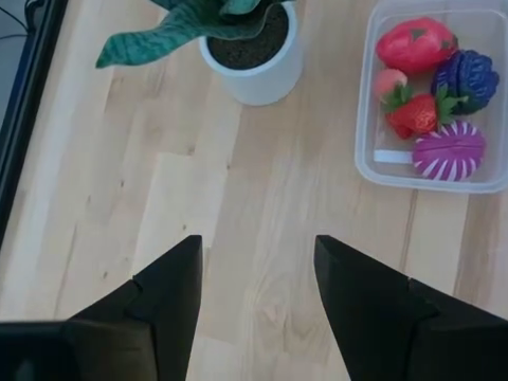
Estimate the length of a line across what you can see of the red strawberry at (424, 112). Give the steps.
Physical span ≈ 5.3 cm
Edge pixels: (387, 112), (451, 112)
Span in the image = 451 − 387 = 64 px
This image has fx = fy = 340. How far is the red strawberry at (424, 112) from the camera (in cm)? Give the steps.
Distance = focal length × physical span ÷ span in the image = 340 × 5.3 ÷ 64 = 28.2 cm
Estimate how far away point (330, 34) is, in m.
0.376
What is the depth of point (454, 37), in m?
0.309
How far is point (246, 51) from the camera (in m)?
0.325
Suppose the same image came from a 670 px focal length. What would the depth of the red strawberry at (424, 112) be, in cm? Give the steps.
Distance = focal length × physical span ÷ span in the image = 670 × 5.3 ÷ 64 = 55.5 cm
